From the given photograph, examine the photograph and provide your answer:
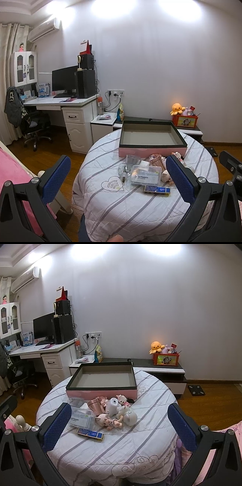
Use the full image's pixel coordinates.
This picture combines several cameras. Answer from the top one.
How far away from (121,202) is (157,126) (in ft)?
1.516

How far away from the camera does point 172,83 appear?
1401 mm

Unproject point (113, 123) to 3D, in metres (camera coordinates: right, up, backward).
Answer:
(-0.097, -0.026, -1.409)

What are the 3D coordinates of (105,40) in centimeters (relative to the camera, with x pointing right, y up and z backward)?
(-21.6, 116.9, -134.8)

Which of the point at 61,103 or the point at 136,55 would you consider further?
the point at 136,55

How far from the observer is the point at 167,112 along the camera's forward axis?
1561mm

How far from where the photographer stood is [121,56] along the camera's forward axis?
1405mm

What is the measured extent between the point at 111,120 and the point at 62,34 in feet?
5.846

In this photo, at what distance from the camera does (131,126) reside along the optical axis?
2.072 ft

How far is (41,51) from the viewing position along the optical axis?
1.572m

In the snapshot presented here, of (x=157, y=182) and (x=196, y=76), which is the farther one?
(x=196, y=76)

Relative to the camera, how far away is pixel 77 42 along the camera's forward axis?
1422 mm

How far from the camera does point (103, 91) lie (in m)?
1.645

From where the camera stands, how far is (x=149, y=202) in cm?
24.7

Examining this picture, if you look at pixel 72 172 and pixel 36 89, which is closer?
pixel 72 172

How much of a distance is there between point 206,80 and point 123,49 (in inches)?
49.84

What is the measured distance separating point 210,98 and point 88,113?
177.2cm
